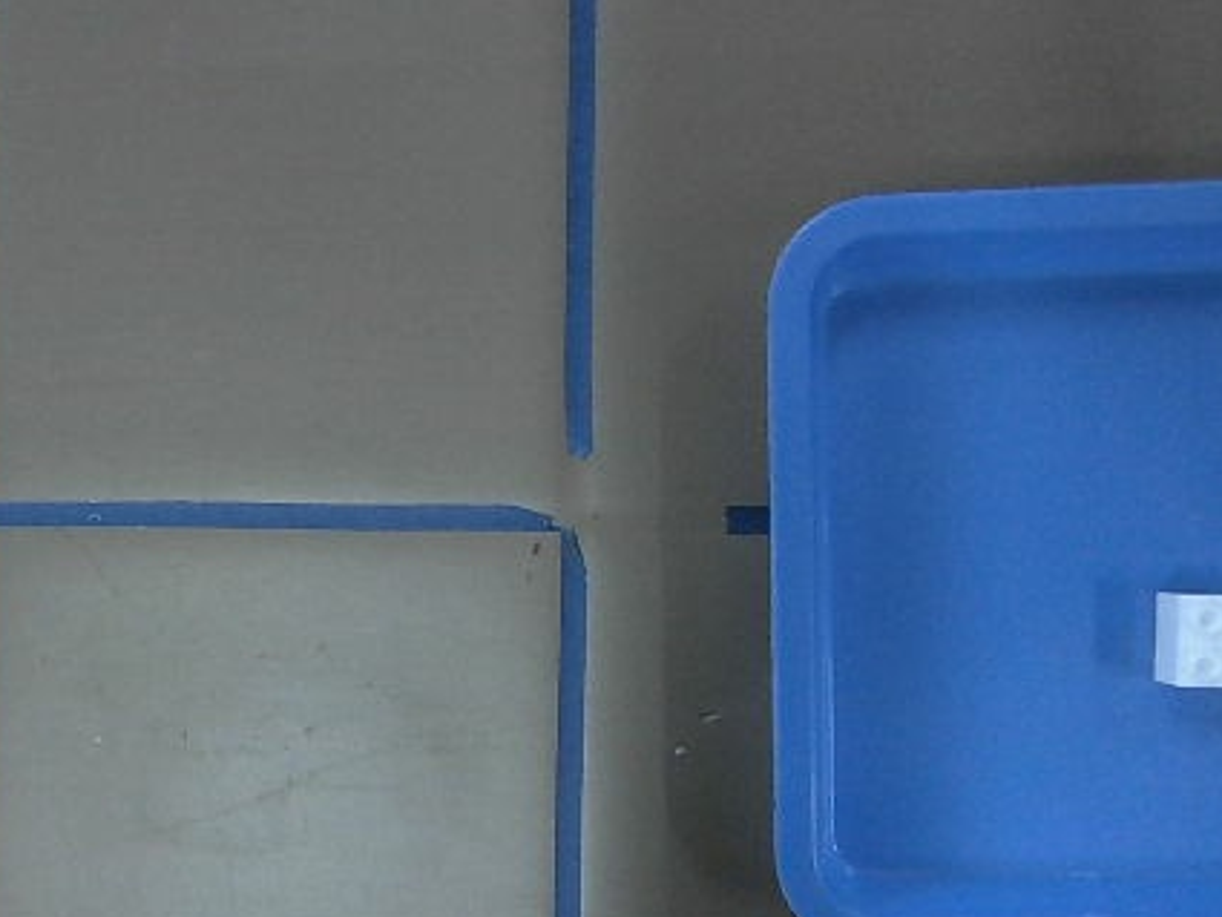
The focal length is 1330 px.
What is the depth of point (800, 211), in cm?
49.3
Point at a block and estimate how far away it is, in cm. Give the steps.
Pixel: (1217, 639)
Edges: (1214, 684), (1218, 595)
Span in pixels = √((1218 − 1214)² + (684 − 595)²) = 89 px
Actual span ≈ 3.1 cm
Depth = focal length × actual span ÷ span in pixels = 1330 × 3.1 ÷ 89 = 46.3 cm
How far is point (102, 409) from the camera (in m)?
0.526
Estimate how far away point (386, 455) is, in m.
0.514
